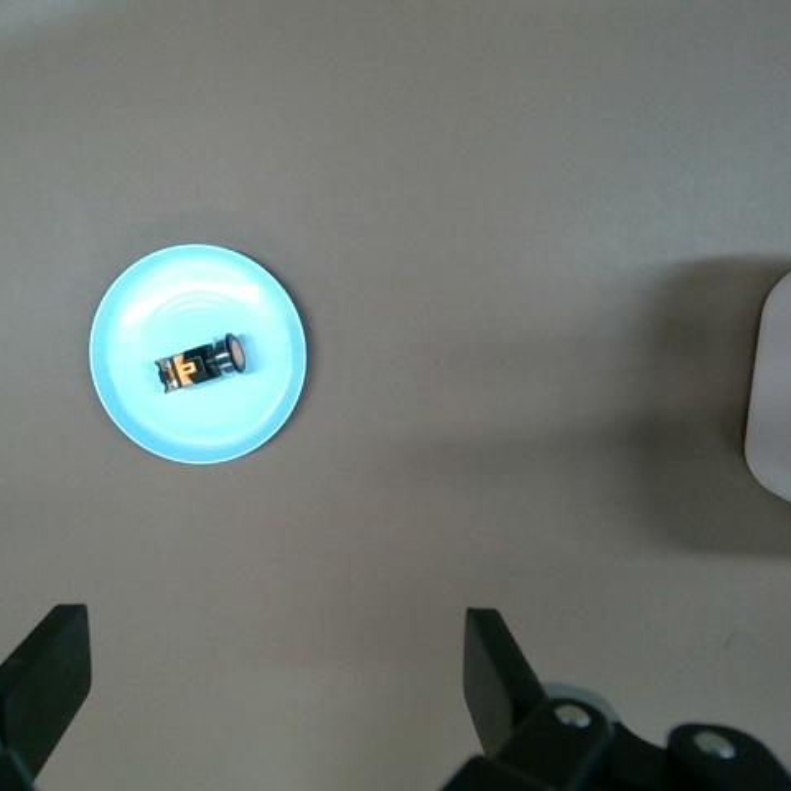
Input: Going 0.79 metres along the direction the fingers point: short of the light blue plate located at (188, 295) still? Return JSON.
Output: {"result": false}
Input: which way in the cam pic up or down so the jaws face the light blue plate located at (188, 295)
Return JSON.
Output: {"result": "up"}
Input: In which lateral direction, left or right, does the light blue plate located at (188, 295) sit relative to the gripper? Return JSON.
Output: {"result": "left"}
